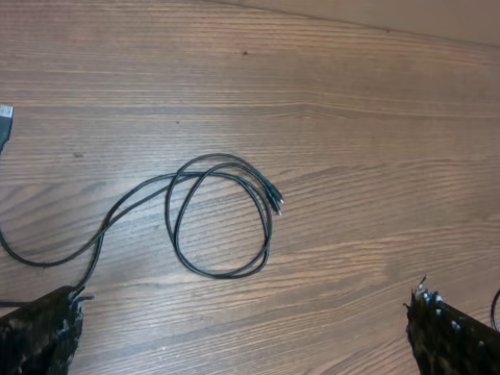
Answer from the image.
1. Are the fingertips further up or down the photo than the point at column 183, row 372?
up
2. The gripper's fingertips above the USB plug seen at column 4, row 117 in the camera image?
no
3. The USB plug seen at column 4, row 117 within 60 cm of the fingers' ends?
yes
